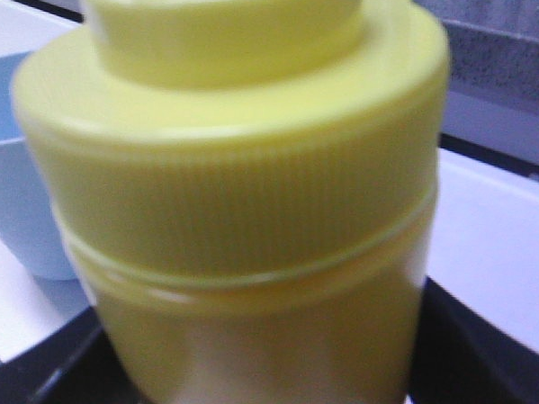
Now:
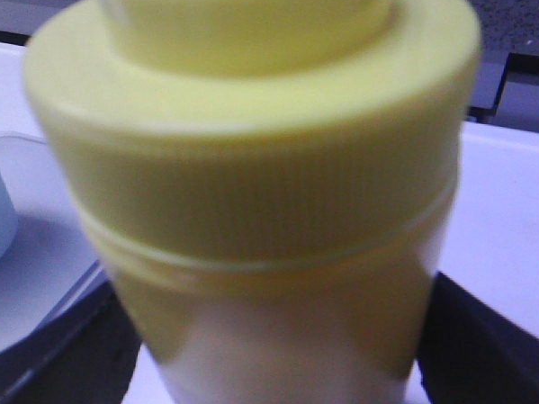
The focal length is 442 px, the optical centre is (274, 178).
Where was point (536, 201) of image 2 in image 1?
out of view
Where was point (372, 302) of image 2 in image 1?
moved
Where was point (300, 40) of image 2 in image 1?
moved
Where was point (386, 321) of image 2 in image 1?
moved
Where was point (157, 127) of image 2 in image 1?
moved
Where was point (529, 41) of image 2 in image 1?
out of view
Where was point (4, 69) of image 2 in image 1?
hidden
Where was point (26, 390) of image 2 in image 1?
on the gripper
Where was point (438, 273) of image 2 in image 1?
on the gripper
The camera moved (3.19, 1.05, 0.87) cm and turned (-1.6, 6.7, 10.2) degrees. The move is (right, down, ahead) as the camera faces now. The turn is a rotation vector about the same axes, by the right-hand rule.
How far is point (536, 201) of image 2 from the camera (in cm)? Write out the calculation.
Match in image 1: out of view, so can't triangulate
Estimated depth ≈ 25.9 cm
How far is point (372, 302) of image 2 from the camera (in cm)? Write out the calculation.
Match in image 1: it moved, so can't triangulate
Estimated depth ≈ 7.8 cm
